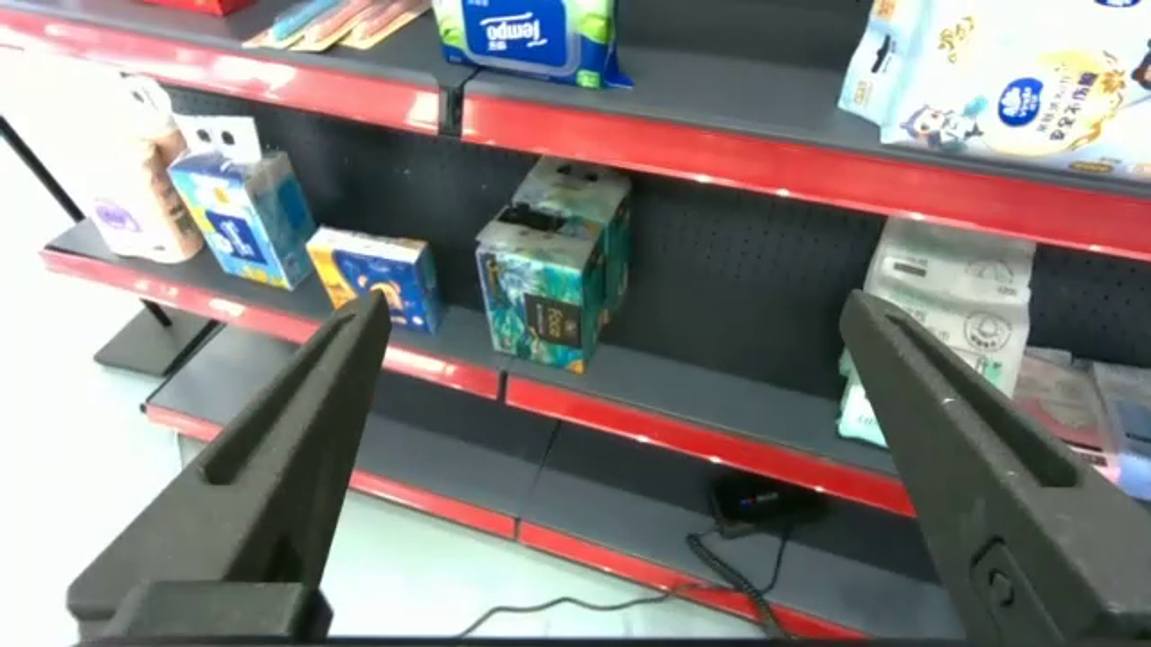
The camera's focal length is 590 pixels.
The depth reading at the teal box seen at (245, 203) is 77 centimetres.
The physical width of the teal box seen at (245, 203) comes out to 16 centimetres.
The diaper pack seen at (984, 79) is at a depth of 40 centimetres.
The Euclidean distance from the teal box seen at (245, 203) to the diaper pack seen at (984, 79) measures 81 centimetres.
